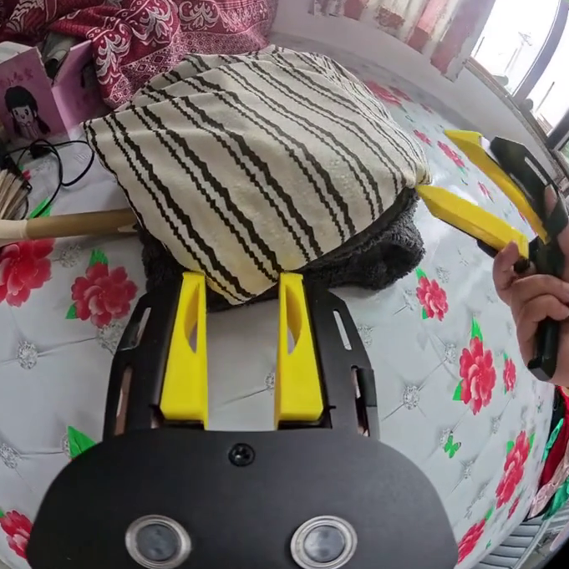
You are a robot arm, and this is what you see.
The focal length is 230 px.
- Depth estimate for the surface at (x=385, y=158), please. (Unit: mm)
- approx. 143 mm
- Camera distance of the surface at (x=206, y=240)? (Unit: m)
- approx. 0.121 m
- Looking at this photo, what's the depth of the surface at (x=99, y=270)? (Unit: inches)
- approx. 7.7 in
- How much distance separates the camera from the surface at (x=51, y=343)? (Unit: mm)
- approx. 152 mm
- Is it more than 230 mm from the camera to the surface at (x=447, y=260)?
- yep
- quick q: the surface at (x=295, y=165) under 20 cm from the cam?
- yep
